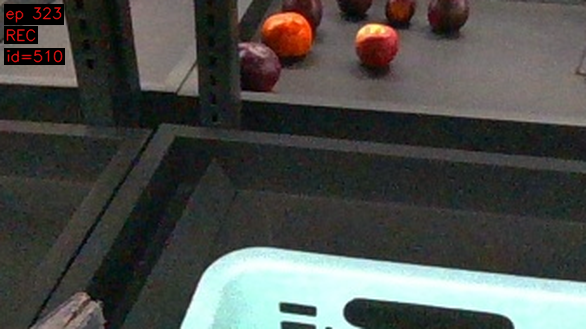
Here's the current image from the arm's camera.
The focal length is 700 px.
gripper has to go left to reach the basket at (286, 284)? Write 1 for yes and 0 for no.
1

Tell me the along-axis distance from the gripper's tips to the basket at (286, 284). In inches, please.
11.0 inches

